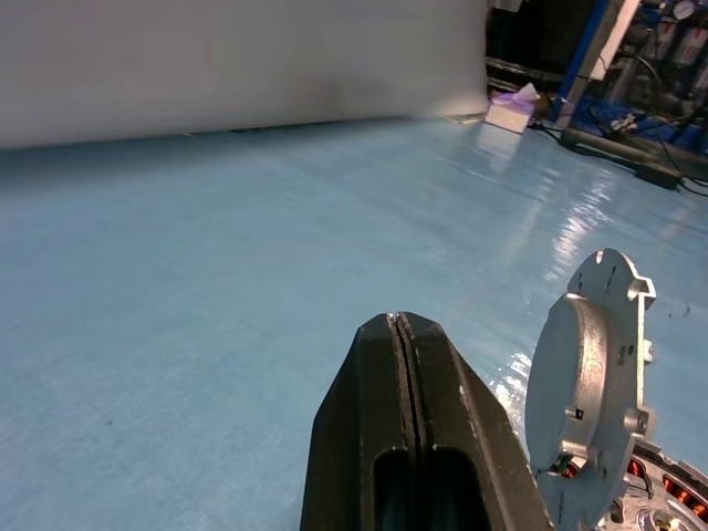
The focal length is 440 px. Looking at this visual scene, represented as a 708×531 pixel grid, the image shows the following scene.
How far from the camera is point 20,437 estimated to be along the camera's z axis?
0.176 metres

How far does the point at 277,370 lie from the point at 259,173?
25.2cm

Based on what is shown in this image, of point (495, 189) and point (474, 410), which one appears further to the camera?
point (495, 189)

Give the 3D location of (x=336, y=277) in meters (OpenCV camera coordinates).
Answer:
(-0.013, 0.006, 0.321)

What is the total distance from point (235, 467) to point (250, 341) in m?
0.077

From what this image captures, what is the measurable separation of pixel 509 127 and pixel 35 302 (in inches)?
32.15

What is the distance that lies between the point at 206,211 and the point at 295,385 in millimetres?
185

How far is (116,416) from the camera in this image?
0.193m

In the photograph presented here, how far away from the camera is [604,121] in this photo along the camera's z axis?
0.888m

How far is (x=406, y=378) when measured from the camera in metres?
0.074

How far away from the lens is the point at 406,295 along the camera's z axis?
32.3 centimetres

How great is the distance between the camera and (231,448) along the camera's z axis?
0.628ft

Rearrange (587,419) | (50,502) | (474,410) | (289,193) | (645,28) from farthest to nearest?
(645,28)
(289,193)
(50,502)
(587,419)
(474,410)

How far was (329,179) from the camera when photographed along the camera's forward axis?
458 mm

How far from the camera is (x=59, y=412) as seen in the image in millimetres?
188

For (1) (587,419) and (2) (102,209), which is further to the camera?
(2) (102,209)

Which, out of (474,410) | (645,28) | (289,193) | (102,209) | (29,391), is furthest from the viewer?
(645,28)

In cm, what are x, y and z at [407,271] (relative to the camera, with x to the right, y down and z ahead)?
(4.2, 0.2, 35.0)

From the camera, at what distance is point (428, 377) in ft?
0.236

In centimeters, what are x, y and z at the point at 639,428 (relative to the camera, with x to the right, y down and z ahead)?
(7.1, 4.0, 10.8)

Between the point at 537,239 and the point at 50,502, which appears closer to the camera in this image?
the point at 50,502

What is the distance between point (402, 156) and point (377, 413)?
21.14 inches

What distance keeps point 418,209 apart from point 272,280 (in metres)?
0.207
